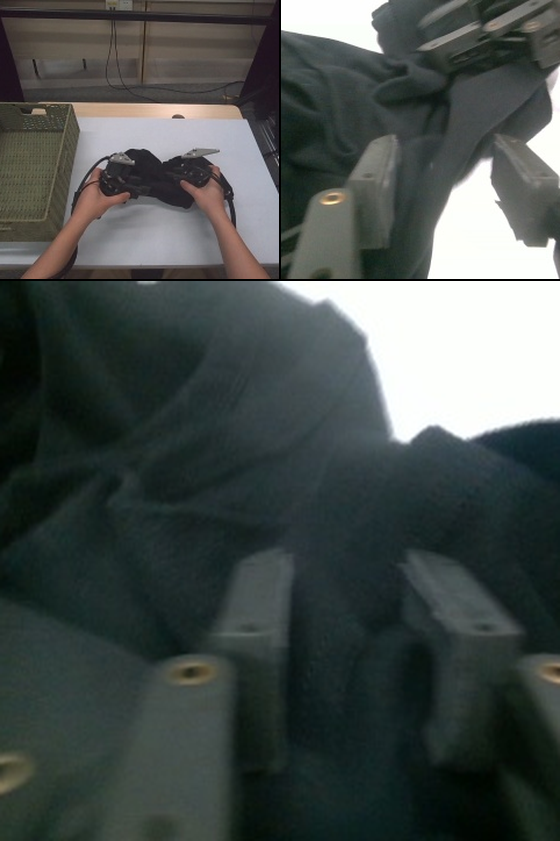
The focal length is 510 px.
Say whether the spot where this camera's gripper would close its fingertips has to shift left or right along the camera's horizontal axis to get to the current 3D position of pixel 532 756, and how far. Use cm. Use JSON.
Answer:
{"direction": "right", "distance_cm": 1.8}

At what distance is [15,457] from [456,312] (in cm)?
17.2

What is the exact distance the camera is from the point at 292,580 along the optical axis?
0.105 meters

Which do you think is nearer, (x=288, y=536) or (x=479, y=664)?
(x=479, y=664)

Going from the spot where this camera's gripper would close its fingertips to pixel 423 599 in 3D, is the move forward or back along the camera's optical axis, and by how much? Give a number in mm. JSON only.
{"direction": "back", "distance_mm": 28}

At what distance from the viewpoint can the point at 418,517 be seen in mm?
104

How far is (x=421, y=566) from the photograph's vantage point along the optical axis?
0.094 meters

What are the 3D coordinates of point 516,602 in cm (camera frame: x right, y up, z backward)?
(4.6, -0.8, -9.7)

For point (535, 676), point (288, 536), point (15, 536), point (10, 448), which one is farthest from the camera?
point (10, 448)

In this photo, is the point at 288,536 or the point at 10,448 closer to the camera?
the point at 288,536

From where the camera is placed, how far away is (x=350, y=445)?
5.14 inches

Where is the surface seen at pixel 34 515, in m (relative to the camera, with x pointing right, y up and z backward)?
(-0.074, 0.014, -0.155)

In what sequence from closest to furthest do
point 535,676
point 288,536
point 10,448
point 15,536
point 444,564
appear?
point 535,676, point 444,564, point 288,536, point 15,536, point 10,448

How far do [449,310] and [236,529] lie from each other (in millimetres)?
139

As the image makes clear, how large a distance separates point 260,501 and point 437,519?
0.047 metres

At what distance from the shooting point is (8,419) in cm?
17.8

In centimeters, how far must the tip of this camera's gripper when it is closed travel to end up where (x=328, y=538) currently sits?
1.2

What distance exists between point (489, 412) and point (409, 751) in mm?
129

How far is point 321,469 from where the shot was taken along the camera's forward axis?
0.132 metres

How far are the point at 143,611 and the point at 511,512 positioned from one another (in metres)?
0.085

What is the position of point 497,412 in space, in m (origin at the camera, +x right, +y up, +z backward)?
(0.074, 0.050, -0.168)

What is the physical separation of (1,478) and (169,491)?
0.073m

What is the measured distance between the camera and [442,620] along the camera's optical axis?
0.247ft

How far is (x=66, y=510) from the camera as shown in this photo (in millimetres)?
141

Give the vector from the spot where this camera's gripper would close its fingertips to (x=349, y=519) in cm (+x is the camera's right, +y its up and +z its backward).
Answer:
(0.2, 1.6, -0.3)

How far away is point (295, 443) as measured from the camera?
0.137m

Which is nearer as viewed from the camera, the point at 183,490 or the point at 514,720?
the point at 514,720
